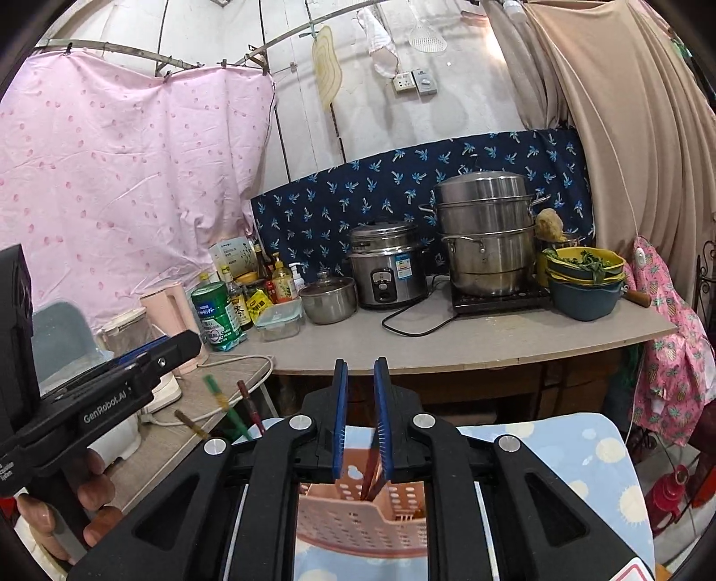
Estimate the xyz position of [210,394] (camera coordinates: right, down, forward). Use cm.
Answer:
(-33.5, 21.2, 53.1)

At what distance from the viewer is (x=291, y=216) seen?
1.169 meters

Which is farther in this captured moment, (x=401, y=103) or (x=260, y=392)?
(x=401, y=103)

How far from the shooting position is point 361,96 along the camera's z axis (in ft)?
3.238

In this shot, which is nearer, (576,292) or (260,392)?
(576,292)

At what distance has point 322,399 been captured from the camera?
3.60 inches

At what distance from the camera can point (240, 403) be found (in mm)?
612

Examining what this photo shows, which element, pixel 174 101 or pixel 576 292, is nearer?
pixel 576 292

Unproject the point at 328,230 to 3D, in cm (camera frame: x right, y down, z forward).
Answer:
(-13.2, -29.5, 115.2)

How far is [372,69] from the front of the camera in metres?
0.922

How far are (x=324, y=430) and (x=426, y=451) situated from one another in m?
0.031

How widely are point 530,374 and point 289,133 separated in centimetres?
136.2

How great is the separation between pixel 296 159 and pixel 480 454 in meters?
1.350

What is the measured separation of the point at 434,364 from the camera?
54.8 centimetres

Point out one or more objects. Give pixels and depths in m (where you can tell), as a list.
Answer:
- basket (358, 514): 0.185 m
- red chopstick (372, 469)

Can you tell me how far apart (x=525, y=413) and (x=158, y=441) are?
955 millimetres

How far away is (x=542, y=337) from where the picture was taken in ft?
1.721

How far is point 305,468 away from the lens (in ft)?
0.205
